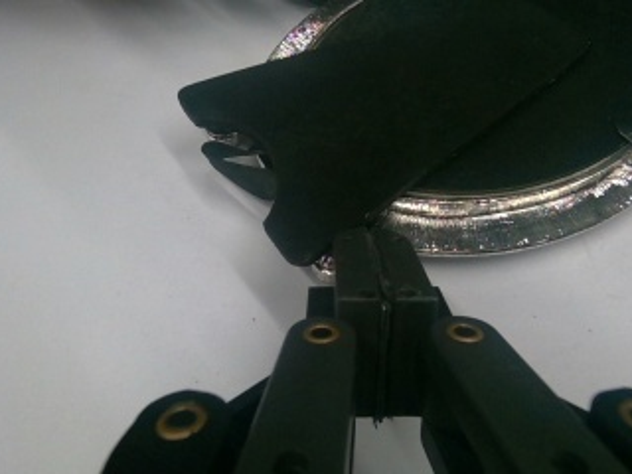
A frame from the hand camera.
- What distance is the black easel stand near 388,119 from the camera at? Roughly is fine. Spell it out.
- Five inches.
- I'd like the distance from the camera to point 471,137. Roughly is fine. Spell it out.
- Five inches.
